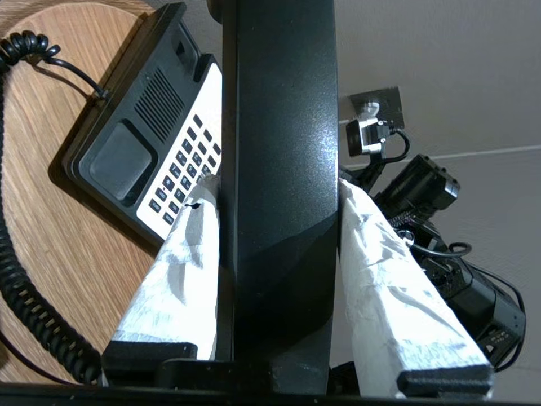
| real distance the spot at [66, 142] to the spot at [71, 290] | 121 mm. |
| the spot at [183, 154] to the spot at [331, 133] straight line | 290 mm. |
| the spot at [11, 43] to the spot at [297, 56] straight line | 248 mm. |
| depth to the spot at [71, 290] | 292 mm. |
| camera-nearest of the spot at [11, 43] and the spot at [331, 133] | The spot at [331, 133]. |
| distance camera to the spot at [183, 154] | 365 mm. |
